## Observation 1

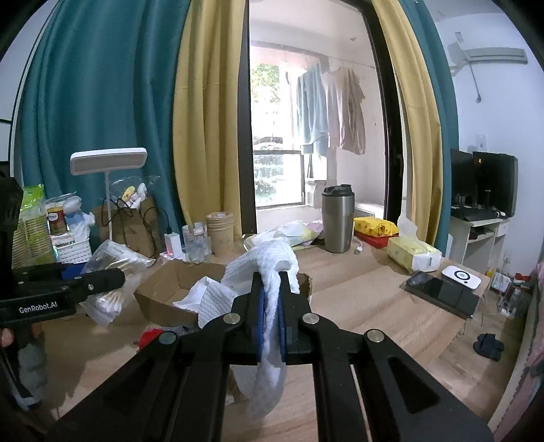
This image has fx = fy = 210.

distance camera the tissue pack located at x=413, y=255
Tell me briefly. 350 mm, roughly.
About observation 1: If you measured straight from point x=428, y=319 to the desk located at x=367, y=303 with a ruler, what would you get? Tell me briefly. Around 118 mm.
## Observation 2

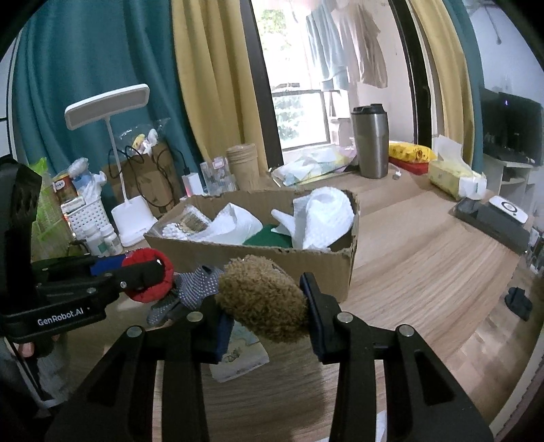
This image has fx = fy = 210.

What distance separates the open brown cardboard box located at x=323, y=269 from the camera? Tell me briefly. Roughly 165 mm.
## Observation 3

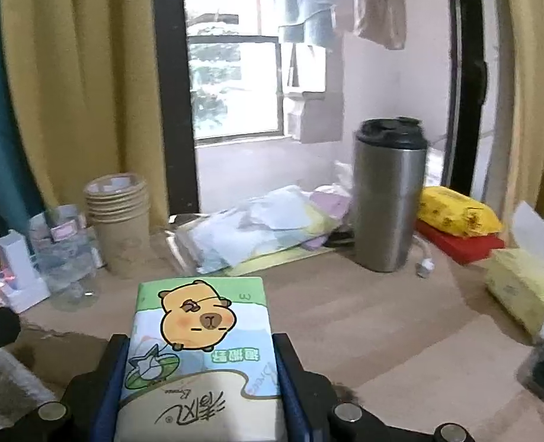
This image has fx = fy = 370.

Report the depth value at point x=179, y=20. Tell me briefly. 474 mm from the camera.
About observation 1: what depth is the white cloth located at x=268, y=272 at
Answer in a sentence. It's 112 mm away.
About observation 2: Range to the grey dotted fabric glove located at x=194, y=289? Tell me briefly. Maybe 203 mm.
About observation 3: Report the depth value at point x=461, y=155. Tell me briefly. Approximately 977 mm.
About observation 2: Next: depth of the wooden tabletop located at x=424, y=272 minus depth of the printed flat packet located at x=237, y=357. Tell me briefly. Around 50 mm deeper.
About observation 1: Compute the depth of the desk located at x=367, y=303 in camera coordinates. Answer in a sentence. Its depth is about 316 mm.
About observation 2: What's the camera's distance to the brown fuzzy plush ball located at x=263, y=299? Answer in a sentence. I'd say 88 mm.
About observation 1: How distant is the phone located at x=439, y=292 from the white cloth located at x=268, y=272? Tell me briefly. Close to 368 mm.
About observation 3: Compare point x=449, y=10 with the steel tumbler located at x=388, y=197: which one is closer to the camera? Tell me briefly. The steel tumbler located at x=388, y=197, it seems.
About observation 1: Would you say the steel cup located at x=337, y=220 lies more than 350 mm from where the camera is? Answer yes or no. yes
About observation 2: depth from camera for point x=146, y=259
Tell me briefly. Around 154 mm.
